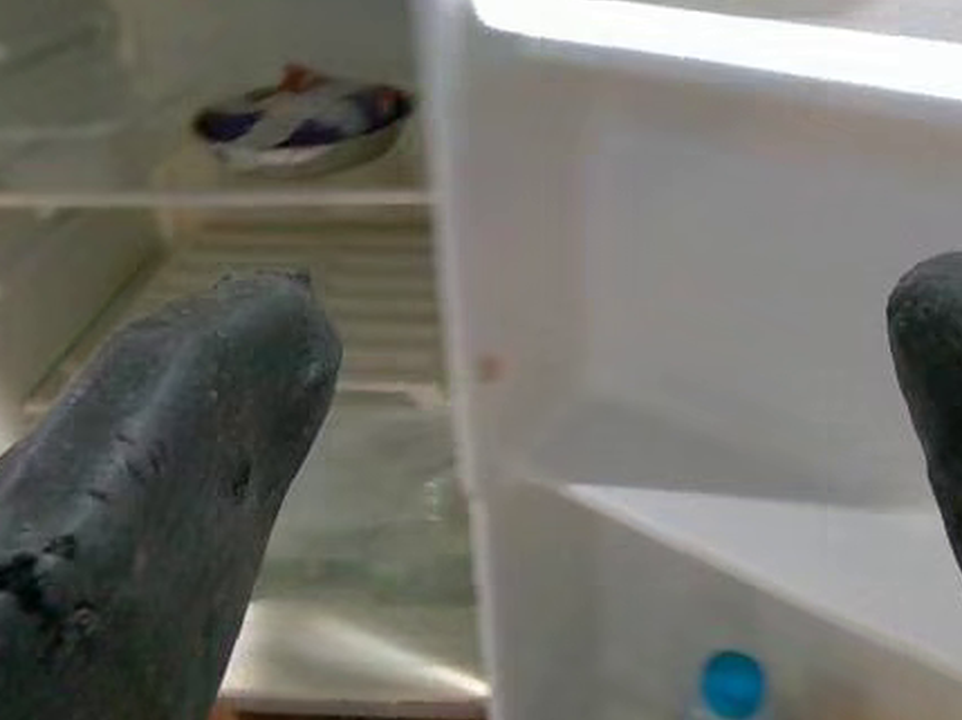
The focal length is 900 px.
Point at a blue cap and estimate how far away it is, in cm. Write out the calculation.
Pixel: (732, 678)
Edge pixels: (733, 651), (733, 718)
Span in pixels = 718 - 651 = 67 px
Actual span ≈ 3.1 cm
Depth = focal length × actual span / span in pixels = 900 × 3.1 / 67 = 41.6 cm
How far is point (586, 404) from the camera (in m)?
0.429
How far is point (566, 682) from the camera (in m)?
0.494
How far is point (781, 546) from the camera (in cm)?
36.7
